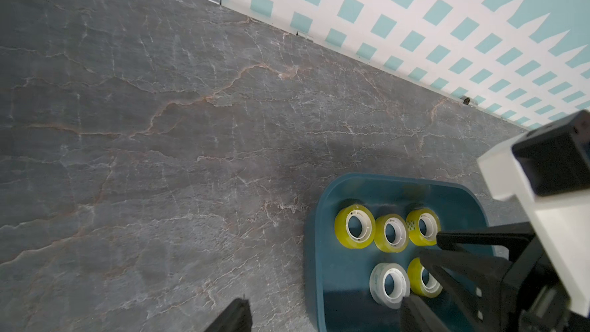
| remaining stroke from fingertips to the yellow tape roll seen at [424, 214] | 21 cm. |
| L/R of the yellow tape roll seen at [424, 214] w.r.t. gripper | Right. |
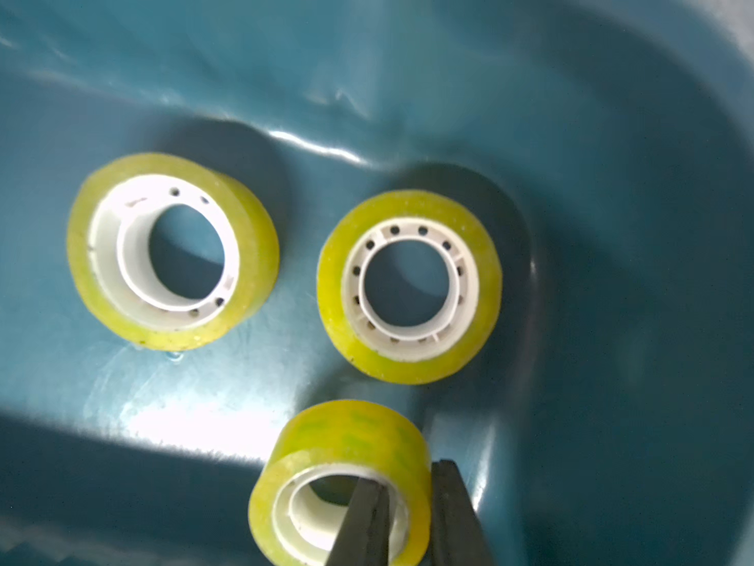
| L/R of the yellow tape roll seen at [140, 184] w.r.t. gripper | Left. |
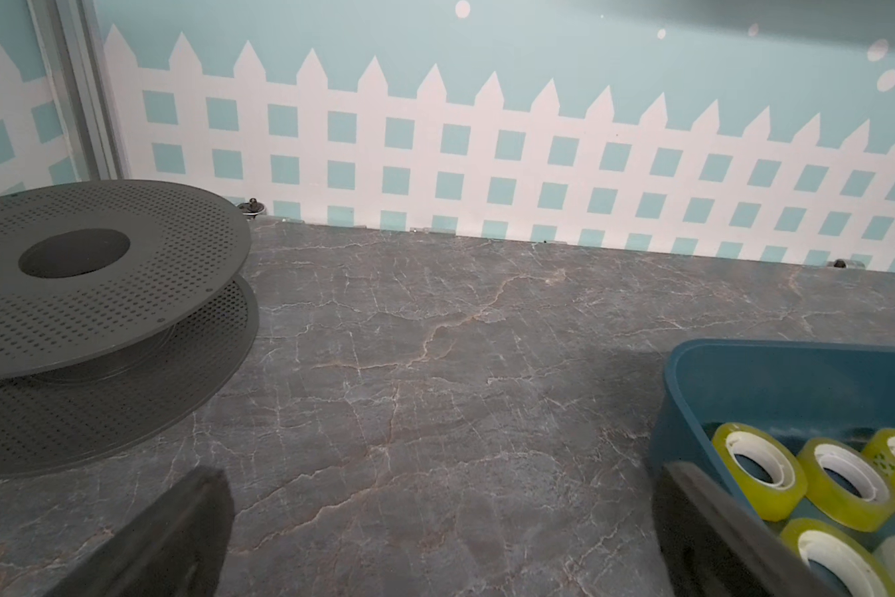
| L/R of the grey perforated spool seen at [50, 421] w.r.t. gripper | Left. |
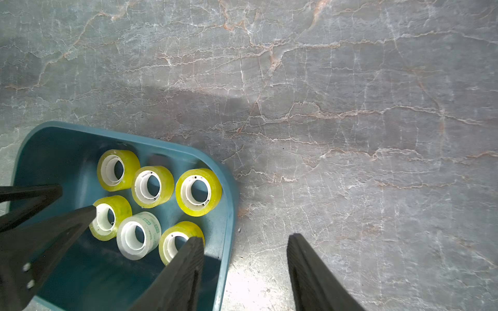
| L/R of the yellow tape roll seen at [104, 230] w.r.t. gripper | Left. |
